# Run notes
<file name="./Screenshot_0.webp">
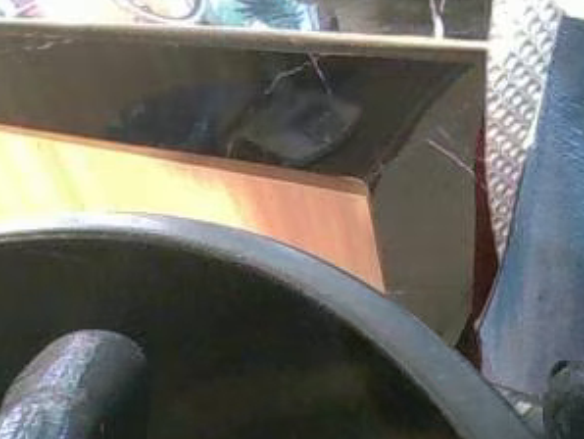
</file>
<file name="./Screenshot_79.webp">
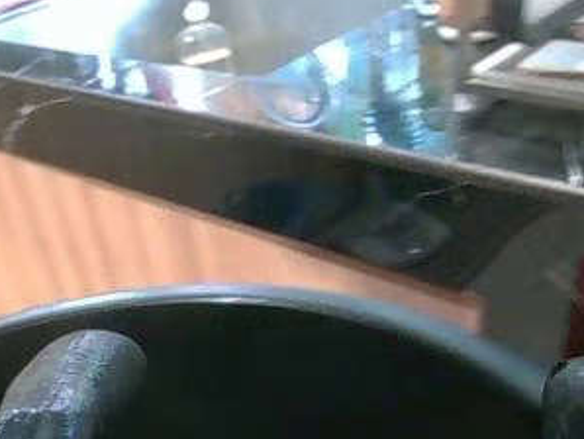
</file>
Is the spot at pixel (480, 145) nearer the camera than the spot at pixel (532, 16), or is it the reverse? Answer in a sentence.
Comparing how far the spot at pixel (480, 145) and the spot at pixel (532, 16) are from the camera, the nearer is the spot at pixel (532, 16).

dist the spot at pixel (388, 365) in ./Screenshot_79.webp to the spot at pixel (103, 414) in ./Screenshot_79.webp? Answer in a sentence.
The vector from the spot at pixel (388, 365) in ./Screenshot_79.webp to the spot at pixel (103, 414) in ./Screenshot_79.webp has a length of 17.3 cm.

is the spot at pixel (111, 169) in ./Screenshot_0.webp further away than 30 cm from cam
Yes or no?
yes

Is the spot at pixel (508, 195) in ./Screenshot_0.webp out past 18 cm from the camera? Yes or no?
yes

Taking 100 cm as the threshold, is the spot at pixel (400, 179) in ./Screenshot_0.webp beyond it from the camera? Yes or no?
no

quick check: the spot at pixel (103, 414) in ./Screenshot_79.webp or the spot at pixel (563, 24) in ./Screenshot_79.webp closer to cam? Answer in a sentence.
Out of the spot at pixel (103, 414) in ./Screenshot_79.webp and the spot at pixel (563, 24) in ./Screenshot_79.webp, closest to the camera is the spot at pixel (103, 414) in ./Screenshot_79.webp.

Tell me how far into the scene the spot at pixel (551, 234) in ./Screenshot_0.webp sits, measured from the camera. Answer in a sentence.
The scene depth at the spot at pixel (551, 234) in ./Screenshot_0.webp is 34.0 cm.

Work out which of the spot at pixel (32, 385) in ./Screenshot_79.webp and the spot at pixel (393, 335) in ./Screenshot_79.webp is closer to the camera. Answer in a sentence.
Between the spot at pixel (32, 385) in ./Screenshot_79.webp and the spot at pixel (393, 335) in ./Screenshot_79.webp, the one more in the foreground is the spot at pixel (32, 385) in ./Screenshot_79.webp.

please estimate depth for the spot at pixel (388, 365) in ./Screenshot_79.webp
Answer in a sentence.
The depth of the spot at pixel (388, 365) in ./Screenshot_79.webp is 24.1 cm.

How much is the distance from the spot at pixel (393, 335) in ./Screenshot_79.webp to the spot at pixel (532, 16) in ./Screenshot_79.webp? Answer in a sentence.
distance from the spot at pixel (393, 335) in ./Screenshot_79.webp to the spot at pixel (532, 16) in ./Screenshot_79.webp is roughly 26.7 cm

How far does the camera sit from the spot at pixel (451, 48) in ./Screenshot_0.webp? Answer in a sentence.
The depth of the spot at pixel (451, 48) in ./Screenshot_0.webp is 40.5 cm.

